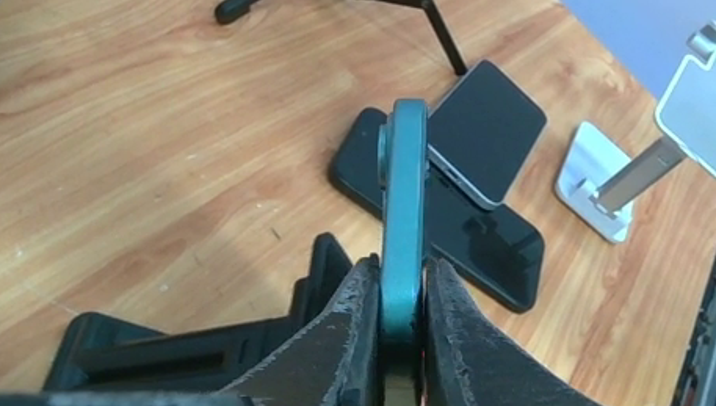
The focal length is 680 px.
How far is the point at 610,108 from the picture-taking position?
23.97 inches

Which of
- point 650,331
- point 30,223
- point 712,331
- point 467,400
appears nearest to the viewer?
point 467,400

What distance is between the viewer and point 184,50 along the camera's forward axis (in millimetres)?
379

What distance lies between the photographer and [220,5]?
398mm

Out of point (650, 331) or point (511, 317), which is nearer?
point (511, 317)

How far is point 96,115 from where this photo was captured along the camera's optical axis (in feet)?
1.08

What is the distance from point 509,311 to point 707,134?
17.0cm

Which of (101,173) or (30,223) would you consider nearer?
(30,223)

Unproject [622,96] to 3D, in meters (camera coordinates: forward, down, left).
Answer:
(0.637, -0.103, -0.257)

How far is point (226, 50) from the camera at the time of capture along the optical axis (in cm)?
39.6

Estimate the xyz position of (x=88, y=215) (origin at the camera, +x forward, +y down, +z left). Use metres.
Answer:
(0.299, 0.005, 0.114)

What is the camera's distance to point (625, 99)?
2.078 ft

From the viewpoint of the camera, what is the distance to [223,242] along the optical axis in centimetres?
32.4

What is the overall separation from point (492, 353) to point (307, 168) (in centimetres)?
29.0

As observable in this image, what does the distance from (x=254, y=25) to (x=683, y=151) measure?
0.905 feet

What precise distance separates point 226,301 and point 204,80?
0.13m

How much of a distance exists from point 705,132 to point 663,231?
0.15 meters

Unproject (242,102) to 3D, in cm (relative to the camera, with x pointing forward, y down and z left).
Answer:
(37.9, -5.5, 6.3)

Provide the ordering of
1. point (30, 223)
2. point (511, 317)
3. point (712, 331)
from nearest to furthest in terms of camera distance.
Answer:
1. point (30, 223)
2. point (511, 317)
3. point (712, 331)

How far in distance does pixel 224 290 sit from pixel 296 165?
92mm

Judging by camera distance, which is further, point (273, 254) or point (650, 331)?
point (650, 331)

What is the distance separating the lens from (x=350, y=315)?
4.28 inches

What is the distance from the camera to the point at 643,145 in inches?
23.67
